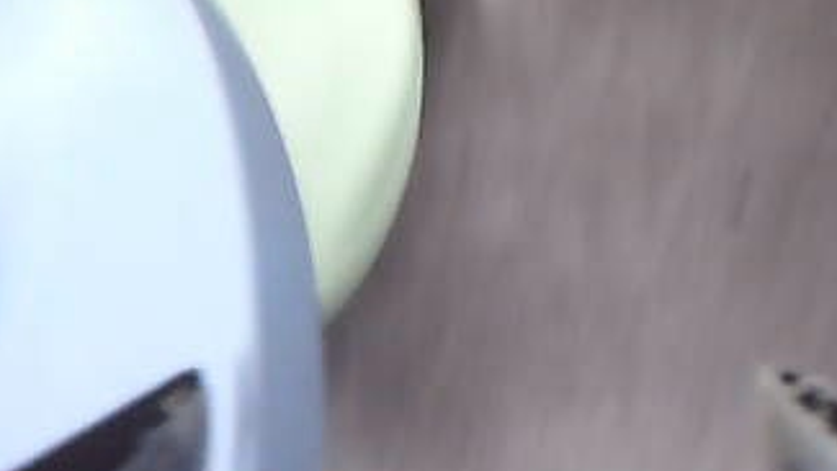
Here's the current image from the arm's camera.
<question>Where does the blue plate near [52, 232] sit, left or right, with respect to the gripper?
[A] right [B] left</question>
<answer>[B] left</answer>
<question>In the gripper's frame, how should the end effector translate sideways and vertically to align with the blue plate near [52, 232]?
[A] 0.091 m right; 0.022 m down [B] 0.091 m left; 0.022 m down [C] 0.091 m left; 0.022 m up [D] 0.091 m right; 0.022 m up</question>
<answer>[B] 0.091 m left; 0.022 m down</answer>
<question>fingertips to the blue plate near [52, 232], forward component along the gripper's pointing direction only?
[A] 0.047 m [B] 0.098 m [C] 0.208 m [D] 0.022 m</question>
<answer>[B] 0.098 m</answer>
